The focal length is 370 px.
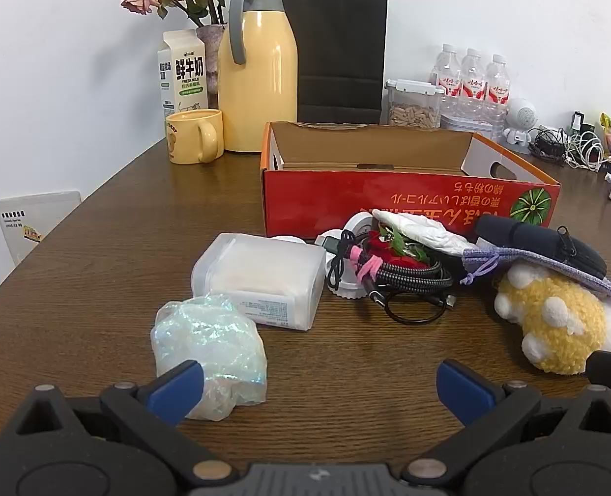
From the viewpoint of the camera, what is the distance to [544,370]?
195 millimetres

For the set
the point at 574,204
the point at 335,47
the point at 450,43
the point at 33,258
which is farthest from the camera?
the point at 450,43

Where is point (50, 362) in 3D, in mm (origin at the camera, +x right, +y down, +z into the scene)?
(-188, 79, 212)

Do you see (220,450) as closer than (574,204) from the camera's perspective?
Yes

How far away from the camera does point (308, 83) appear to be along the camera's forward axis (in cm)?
68.4

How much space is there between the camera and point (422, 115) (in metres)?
0.675

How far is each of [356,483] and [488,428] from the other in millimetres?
36

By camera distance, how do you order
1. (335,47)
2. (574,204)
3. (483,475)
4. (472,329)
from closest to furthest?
(483,475), (472,329), (574,204), (335,47)

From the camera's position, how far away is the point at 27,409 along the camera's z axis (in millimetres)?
67

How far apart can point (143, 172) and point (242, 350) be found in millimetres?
476

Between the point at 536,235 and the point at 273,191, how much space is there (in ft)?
0.745

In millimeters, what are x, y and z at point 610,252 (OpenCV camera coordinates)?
(399, -3, 358)

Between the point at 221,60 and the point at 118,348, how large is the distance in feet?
1.633

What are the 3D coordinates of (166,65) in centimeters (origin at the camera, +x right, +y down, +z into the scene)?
(-26.4, -34.9, 59.9)

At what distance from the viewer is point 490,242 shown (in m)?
0.317

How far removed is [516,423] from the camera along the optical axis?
6.8 centimetres

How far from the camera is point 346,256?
0.268 metres

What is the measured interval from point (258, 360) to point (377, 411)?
77 millimetres

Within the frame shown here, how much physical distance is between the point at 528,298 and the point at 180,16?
2.866 feet

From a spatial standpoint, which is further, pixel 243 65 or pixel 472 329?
pixel 243 65

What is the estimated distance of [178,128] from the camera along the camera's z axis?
21.16 inches

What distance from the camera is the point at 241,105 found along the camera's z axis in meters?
0.568

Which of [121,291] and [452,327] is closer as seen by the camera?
[452,327]
